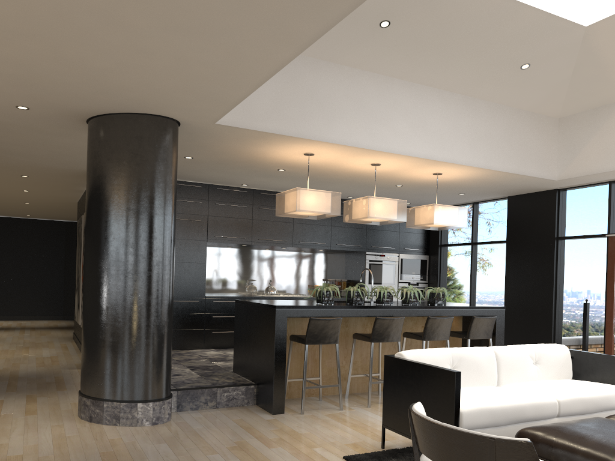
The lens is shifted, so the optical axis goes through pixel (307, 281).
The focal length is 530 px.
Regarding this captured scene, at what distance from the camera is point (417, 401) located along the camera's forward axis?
12.7ft

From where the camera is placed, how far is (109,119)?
15.3 feet

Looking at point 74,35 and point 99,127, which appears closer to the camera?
point 74,35

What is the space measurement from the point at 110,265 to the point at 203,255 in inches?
132

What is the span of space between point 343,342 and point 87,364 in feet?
9.14

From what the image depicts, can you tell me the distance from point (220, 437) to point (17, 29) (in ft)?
10.5

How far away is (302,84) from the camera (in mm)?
5265

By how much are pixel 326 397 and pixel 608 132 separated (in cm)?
462

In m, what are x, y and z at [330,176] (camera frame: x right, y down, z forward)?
(0.31, -1.42, 7.21)

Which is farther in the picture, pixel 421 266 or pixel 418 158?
pixel 421 266

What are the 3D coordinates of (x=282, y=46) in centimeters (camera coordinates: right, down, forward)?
(-15, -142, 321)

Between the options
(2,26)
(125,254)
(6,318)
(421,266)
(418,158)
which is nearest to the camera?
(2,26)

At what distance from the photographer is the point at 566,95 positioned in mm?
6467

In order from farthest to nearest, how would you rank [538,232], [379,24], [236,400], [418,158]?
[538,232]
[418,158]
[236,400]
[379,24]

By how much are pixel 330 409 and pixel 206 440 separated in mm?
1578

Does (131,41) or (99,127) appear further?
(99,127)

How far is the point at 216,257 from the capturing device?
8.79 meters

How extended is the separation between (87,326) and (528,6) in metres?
5.01

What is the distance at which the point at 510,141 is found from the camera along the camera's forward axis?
6.60 metres

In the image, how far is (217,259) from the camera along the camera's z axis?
28.9ft

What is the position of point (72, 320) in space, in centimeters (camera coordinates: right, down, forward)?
(-643, 108, 1451)

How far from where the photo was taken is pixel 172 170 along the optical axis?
4.78m

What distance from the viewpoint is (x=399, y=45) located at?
17.3 ft
